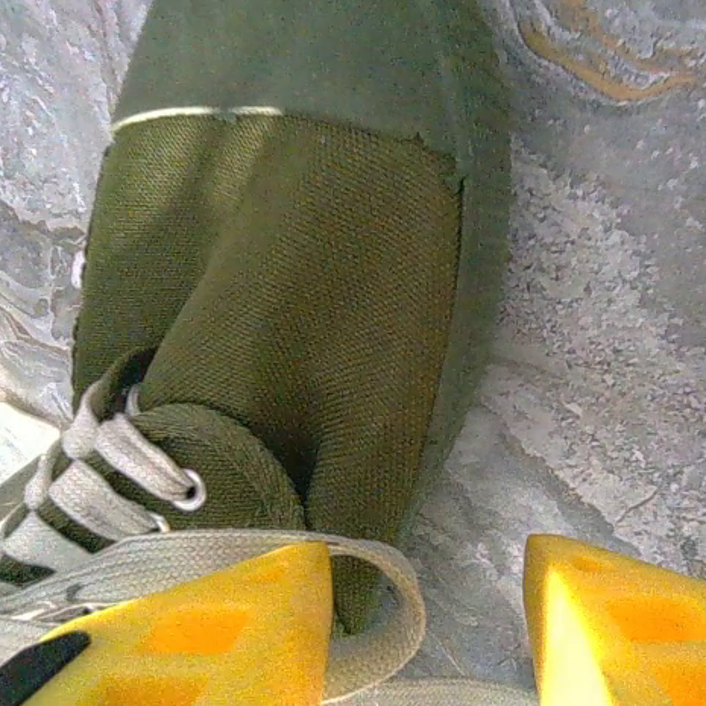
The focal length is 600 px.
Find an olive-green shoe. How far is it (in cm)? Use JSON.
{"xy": [299, 231], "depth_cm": 9.9}
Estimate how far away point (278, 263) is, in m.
0.101
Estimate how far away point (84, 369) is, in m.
0.133
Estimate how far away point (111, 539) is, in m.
0.110
